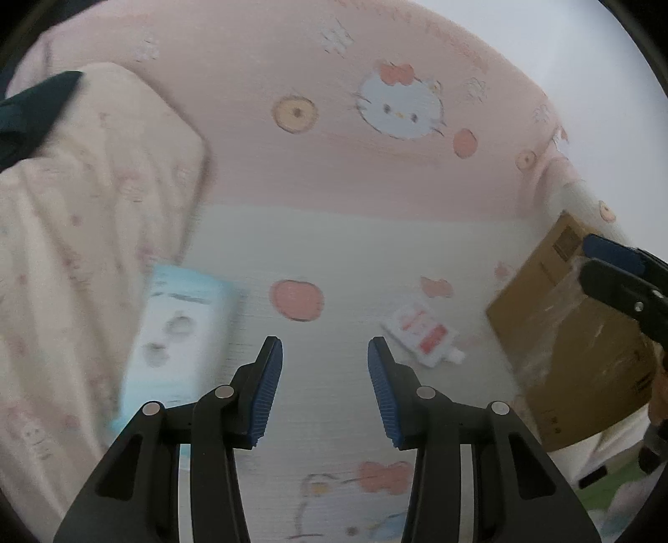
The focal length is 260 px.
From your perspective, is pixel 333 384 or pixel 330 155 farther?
pixel 330 155

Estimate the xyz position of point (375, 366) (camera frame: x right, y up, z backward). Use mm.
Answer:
(19, -37, -103)

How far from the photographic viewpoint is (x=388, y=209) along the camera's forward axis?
41.3 cm

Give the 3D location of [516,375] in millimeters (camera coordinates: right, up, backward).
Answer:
(242, -127, -251)

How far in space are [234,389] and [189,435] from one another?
2.4 cm

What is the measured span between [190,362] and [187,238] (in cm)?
17.9

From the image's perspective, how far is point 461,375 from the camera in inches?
9.76

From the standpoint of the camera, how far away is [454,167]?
439 mm

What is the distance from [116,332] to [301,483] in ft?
0.688

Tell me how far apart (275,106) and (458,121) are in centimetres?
35.0

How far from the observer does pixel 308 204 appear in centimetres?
37.1

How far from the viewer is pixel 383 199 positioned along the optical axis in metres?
0.416

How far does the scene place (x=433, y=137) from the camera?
0.405 meters

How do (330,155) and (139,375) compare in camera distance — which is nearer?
(139,375)

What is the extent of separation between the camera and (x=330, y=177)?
38.3 cm

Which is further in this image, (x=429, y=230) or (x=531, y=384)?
(x=429, y=230)

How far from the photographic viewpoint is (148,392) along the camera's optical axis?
0.129m

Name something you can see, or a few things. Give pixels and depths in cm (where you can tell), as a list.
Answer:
- white sachet [422,329]: 27.7 cm
- bedsheet [334,259]: 31.8 cm
- pale quilted pillow [84,217]
